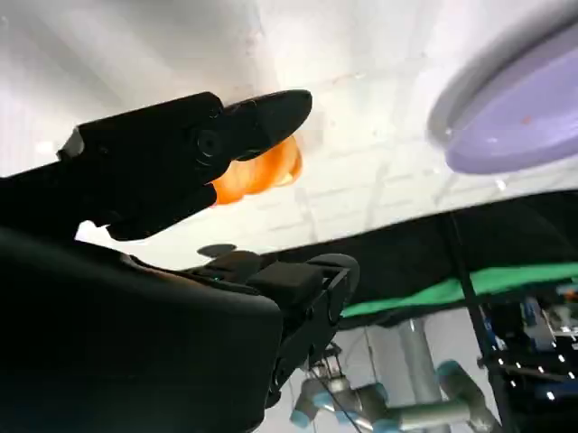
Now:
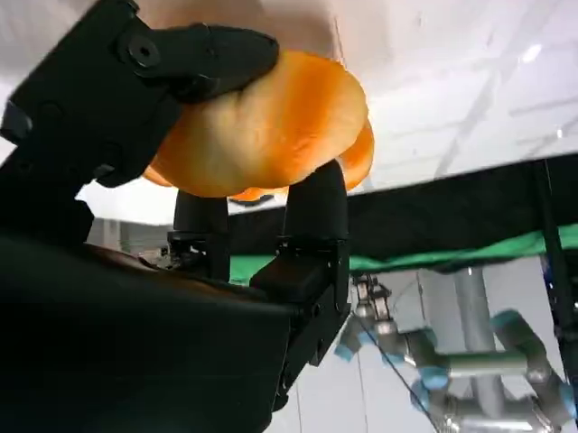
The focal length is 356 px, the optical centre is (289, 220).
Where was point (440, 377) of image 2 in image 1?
[392, 430]
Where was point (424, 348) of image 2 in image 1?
[376, 403]
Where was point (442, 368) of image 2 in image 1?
[393, 421]
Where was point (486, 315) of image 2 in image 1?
[431, 368]
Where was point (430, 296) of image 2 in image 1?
[379, 354]
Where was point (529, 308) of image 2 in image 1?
[466, 359]
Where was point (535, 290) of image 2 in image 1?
[468, 342]
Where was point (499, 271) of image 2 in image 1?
[438, 326]
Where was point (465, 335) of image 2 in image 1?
[413, 388]
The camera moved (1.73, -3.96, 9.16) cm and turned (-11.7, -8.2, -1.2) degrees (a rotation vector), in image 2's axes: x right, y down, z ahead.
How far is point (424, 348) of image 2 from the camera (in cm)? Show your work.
Match in image 1: (376, 403)
Lens distortion: small
Without the rotation = (376, 403) rotated by (11.7, 8.2, 1.2) degrees = (420, 327)
Parallax in y = 327 - 348 = -21 px
Pixels from centre = 327 - 220 = 107 px
Depth = (focal length · move down - pixels from centre · move ahead) / parallax = (356 · (-3.96) - 107 · 9.16) / (-21) = (-1409.76 - 980.12) / (-21) = -2389.88 / (-21) = 113.8 cm
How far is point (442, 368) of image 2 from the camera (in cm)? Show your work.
Match in image 1: (393, 421)
Lens distortion: small
Without the rotation = (393, 421) rotated by (11.7, 8.2, 1.2) degrees = (436, 344)
Parallax in y = 344 - 368 = -24 px
Pixels from centre = 344 - 220 = 124 px
Depth = (focal length · move down - pixels from centre · move ahead) / parallax = (356 · (-3.96) - 124 · 9.16) / (-24) = (-1409.76 - 1135.84) / (-24) = -2545.6 / (-24) = 106.1 cm
